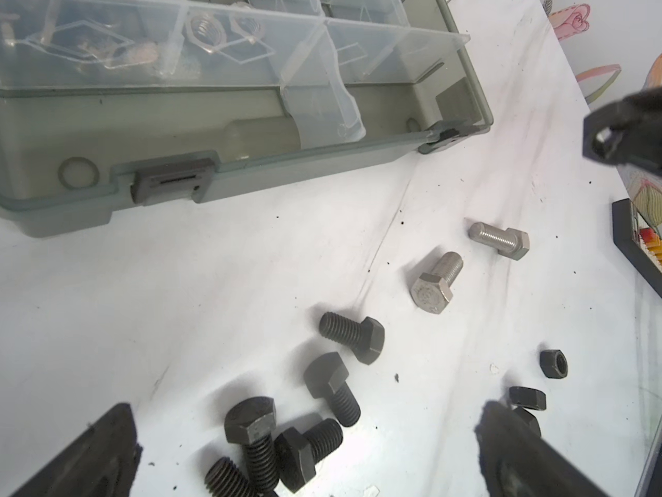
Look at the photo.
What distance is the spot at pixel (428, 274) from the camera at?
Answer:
approx. 24.3cm
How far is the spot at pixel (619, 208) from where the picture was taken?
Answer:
approx. 49.5cm
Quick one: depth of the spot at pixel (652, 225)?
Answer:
approx. 60.7cm
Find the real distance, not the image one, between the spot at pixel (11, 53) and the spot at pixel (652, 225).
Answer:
approx. 80.9cm
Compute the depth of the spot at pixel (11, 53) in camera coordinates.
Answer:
approx. 12.0cm
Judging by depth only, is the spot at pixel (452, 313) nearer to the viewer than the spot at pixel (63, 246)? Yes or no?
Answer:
no
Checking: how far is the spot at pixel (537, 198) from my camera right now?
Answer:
approx. 39.0cm
